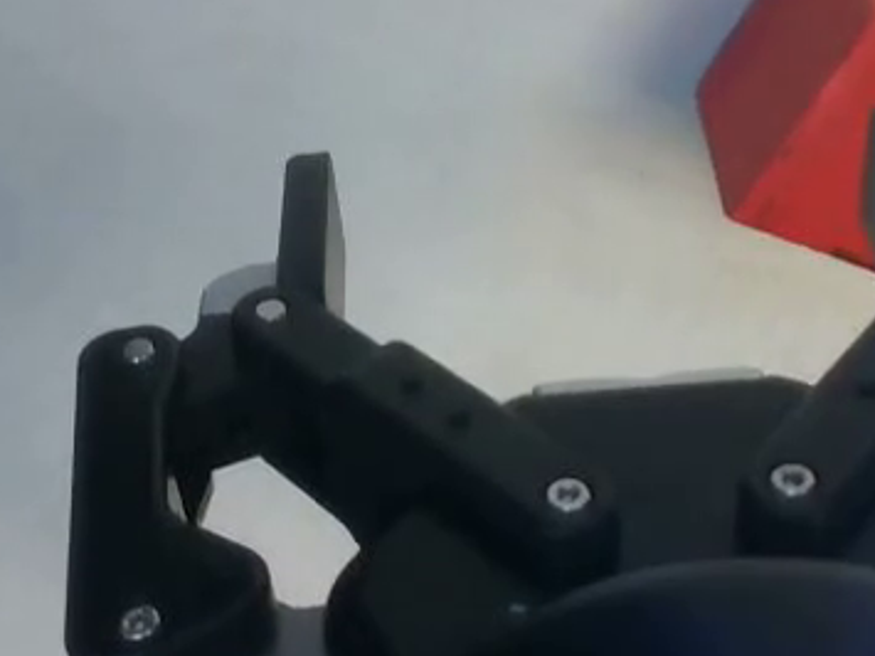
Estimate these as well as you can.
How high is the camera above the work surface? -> 28.9 cm
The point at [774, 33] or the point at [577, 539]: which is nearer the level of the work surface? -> the point at [774, 33]
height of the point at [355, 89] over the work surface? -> 0.0 cm
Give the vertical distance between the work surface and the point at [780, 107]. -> 4.0 cm
